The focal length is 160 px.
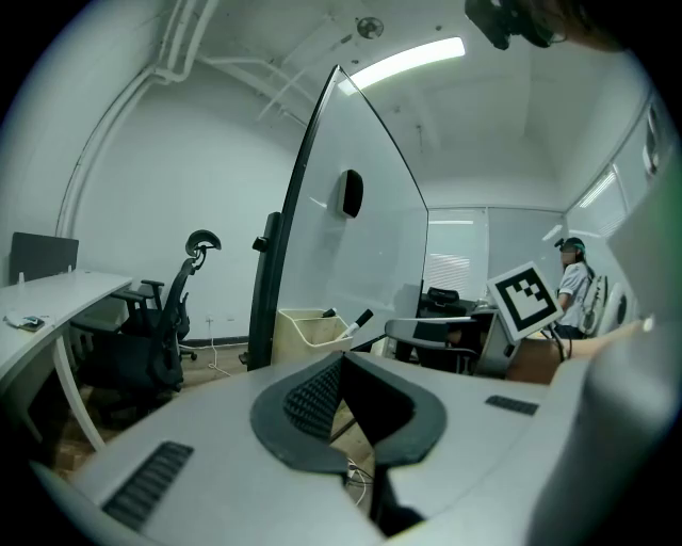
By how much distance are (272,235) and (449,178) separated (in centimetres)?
310.8

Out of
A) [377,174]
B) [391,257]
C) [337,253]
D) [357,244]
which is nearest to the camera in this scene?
[337,253]

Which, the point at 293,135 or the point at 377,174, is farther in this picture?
the point at 293,135

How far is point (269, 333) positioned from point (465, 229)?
273.0 centimetres

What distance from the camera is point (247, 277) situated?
1847 millimetres

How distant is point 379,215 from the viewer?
54.1cm

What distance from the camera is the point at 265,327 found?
0.847 feet

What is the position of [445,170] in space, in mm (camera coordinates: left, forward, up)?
(-1801, 2189, 1760)

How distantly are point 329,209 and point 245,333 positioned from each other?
85.50 inches

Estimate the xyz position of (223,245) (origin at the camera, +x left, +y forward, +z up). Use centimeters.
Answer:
(132.7, 157.5, 30.6)

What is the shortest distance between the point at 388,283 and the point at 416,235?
0.479m

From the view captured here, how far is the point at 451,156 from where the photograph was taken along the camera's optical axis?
83.29 inches

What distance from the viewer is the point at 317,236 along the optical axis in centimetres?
33.4

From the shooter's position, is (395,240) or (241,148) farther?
(241,148)

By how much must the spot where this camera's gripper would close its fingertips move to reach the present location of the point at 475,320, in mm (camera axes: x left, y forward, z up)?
(-132, 25, 4)

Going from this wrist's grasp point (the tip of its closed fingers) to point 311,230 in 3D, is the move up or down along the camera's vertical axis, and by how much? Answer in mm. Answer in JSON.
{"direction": "up", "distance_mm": 140}

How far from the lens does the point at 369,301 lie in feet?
1.778

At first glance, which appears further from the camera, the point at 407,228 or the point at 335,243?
the point at 407,228

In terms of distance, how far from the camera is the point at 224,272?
1.624 metres

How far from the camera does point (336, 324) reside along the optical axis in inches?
12.98

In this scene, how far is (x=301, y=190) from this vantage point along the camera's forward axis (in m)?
0.288

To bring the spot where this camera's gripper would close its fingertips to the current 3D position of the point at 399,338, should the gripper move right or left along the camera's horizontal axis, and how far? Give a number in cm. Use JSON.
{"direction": "right", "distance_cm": 6.4}

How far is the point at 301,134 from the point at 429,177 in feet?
7.488

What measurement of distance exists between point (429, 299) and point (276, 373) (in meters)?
1.805

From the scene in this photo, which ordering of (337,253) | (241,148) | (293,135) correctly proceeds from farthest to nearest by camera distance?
1. (293,135)
2. (241,148)
3. (337,253)

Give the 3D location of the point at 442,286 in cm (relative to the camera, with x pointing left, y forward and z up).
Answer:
(-149.1, 211.9, -19.8)

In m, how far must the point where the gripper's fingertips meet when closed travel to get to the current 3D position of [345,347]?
0.184
